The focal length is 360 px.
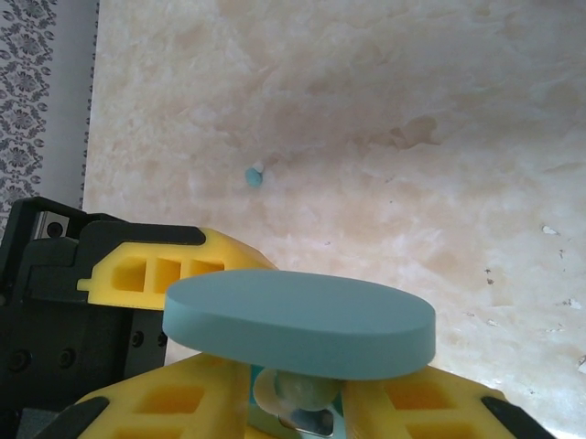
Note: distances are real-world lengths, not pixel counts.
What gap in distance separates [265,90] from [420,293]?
270 millimetres

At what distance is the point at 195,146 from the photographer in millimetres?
454

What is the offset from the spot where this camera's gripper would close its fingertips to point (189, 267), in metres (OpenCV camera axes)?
(-0.032, -0.022, 0.015)

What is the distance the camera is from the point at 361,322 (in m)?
0.063

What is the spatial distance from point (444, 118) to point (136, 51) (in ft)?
1.499

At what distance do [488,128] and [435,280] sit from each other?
13.0 cm

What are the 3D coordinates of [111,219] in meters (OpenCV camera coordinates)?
(-0.072, -0.001, 0.143)

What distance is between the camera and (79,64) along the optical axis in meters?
0.630

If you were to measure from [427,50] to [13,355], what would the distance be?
348 mm

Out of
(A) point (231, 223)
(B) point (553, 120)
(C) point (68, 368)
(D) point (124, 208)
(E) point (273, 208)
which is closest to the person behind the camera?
(C) point (68, 368)

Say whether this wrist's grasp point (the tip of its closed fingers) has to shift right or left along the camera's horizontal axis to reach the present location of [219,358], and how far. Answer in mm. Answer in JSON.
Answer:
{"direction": "left", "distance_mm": 17}

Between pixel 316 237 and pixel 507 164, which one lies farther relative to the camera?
pixel 316 237

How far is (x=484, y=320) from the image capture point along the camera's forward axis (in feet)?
0.919

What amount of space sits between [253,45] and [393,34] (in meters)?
0.166

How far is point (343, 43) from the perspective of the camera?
1.172ft

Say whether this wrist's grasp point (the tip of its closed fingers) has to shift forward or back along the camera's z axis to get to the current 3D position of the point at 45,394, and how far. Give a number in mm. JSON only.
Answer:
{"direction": "forward", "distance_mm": 18}

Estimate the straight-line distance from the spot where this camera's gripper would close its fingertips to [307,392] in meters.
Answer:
0.011

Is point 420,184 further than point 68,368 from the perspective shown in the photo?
Yes

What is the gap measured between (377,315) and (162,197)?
0.456 meters

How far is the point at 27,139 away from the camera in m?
0.568

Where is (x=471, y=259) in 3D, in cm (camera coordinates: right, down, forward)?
(14.3, 2.9, 28.8)

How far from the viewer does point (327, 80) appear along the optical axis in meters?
0.364

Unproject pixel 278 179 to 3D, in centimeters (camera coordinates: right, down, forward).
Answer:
(-1.5, -4.7, 38.6)

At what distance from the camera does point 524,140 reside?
10.79 inches

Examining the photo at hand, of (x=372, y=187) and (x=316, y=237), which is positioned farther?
(x=316, y=237)

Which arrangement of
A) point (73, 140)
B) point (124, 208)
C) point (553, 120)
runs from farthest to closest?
1. point (73, 140)
2. point (124, 208)
3. point (553, 120)

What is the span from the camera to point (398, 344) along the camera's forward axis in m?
0.060
